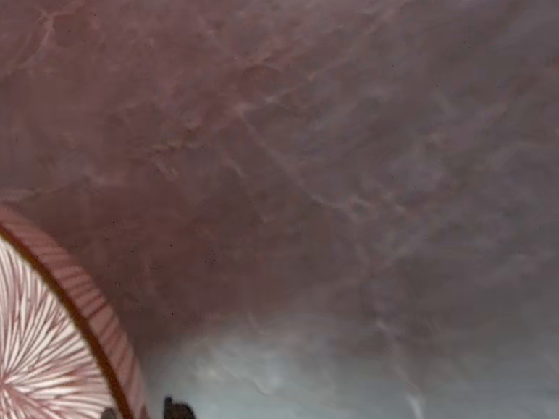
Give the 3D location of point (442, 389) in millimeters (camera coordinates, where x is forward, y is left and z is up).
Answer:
(133, -35, -38)

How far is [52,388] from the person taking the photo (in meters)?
0.12

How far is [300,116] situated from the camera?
0.13 meters

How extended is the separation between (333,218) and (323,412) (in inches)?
1.76

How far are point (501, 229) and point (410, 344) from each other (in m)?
0.03

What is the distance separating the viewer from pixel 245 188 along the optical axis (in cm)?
13.3

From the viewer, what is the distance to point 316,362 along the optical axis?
0.13m

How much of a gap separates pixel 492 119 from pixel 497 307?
0.04m

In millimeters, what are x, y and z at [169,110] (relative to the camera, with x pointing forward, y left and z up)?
(134, 31, 26)

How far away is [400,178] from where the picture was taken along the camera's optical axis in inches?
5.21

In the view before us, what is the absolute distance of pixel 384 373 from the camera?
0.13 m

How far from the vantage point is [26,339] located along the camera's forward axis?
0.394 ft

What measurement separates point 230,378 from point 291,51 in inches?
3.24

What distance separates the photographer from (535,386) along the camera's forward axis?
13.2 centimetres

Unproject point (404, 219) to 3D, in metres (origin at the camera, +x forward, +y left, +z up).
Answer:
(0.132, -0.028, -0.001)

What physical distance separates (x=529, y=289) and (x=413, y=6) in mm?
67

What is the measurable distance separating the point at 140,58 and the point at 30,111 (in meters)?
0.04

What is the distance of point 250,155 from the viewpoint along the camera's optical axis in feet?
0.44
